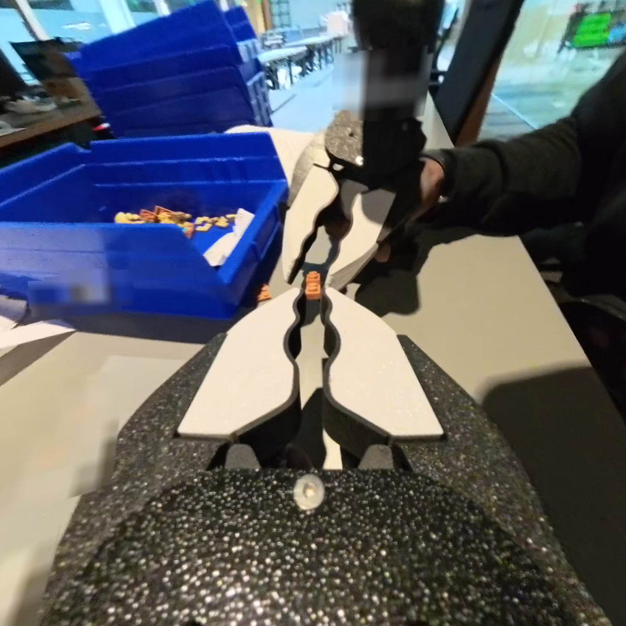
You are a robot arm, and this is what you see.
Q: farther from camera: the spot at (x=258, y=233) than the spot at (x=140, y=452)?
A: Yes
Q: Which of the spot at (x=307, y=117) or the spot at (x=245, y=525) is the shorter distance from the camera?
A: The spot at (x=245, y=525)
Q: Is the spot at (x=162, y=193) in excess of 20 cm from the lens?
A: Yes
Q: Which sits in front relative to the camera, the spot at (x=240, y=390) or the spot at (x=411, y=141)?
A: The spot at (x=240, y=390)
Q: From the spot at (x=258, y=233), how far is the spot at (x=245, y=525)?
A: 24.2 cm
